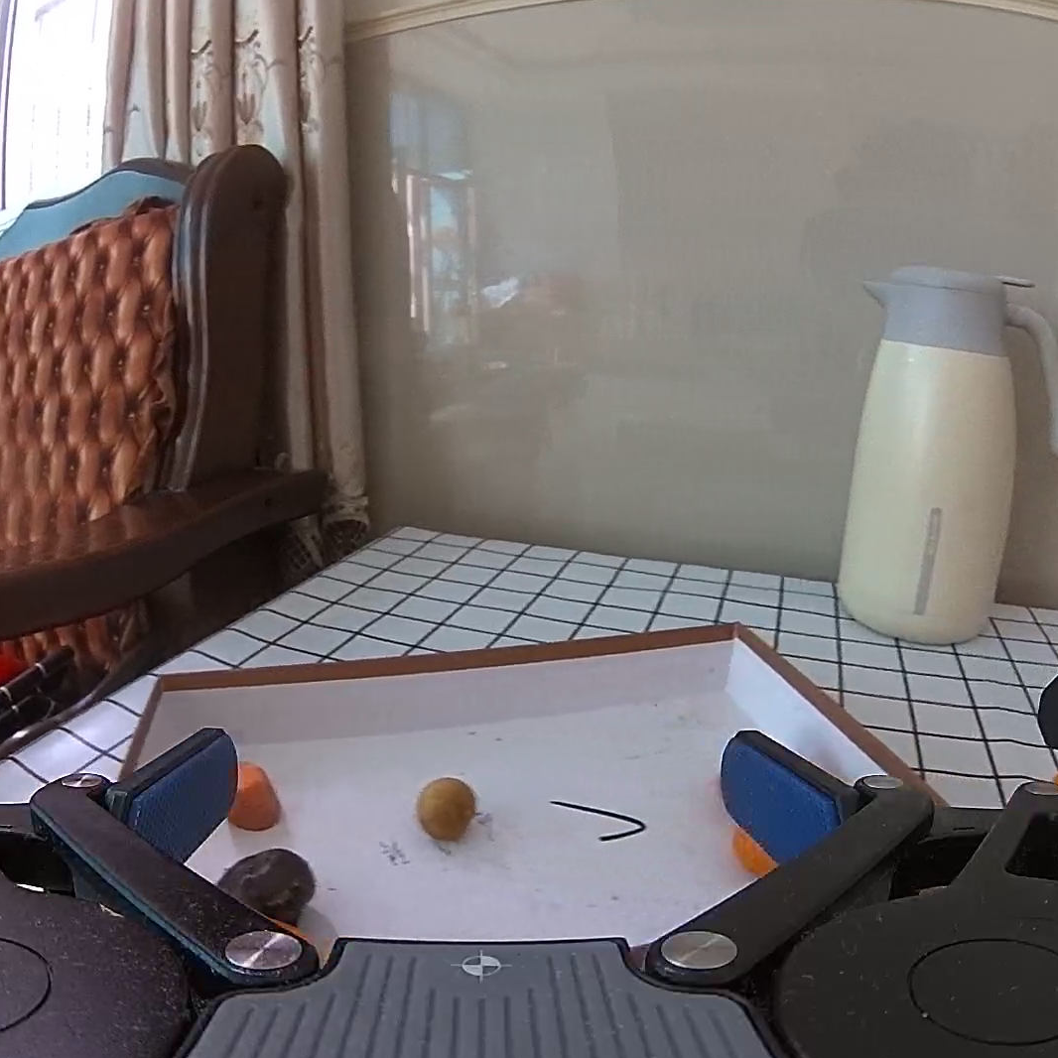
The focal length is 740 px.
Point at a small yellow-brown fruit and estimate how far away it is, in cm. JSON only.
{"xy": [448, 809], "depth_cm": 30.6}
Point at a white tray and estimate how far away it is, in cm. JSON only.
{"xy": [443, 693], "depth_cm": 39.3}
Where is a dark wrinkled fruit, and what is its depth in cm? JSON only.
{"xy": [268, 877], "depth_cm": 24.8}
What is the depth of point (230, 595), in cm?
65.9
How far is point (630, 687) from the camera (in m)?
0.41
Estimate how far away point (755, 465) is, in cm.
63.0
